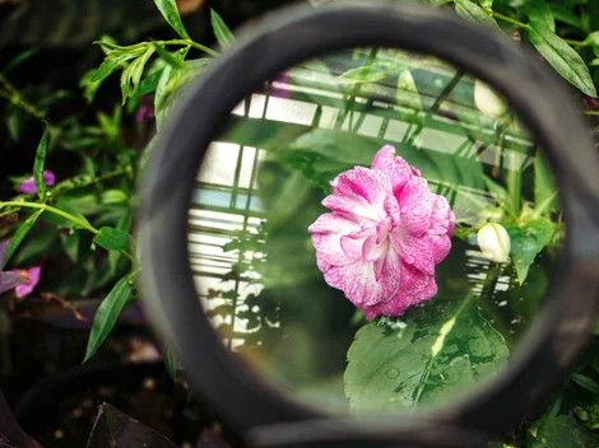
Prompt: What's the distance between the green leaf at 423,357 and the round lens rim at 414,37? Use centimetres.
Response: ~11.3 centimetres

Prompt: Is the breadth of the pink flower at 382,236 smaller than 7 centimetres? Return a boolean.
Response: true

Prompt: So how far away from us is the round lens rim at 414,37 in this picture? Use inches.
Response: ~7.3 inches

